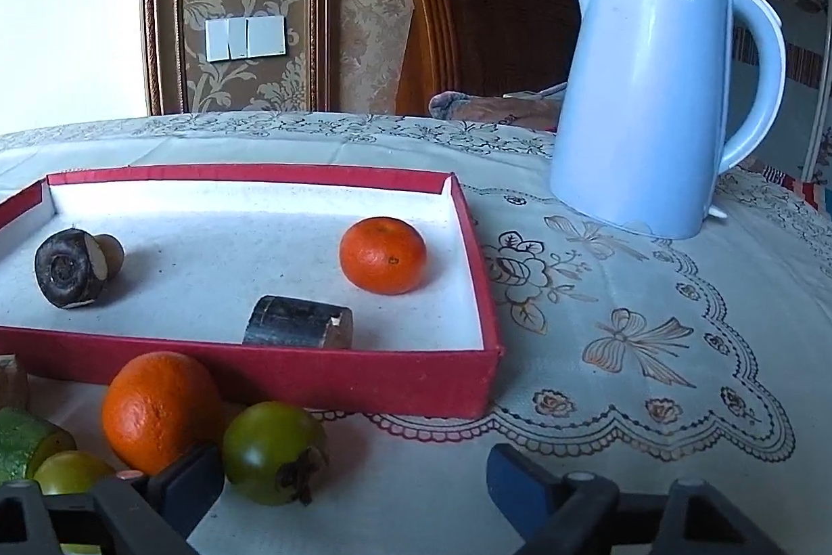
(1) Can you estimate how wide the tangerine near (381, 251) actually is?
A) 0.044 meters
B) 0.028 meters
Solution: A) 0.044 meters
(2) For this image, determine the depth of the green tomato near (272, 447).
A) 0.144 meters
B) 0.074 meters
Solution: A) 0.144 meters
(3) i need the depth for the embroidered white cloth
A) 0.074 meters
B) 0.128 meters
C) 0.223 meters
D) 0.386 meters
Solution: C) 0.223 meters
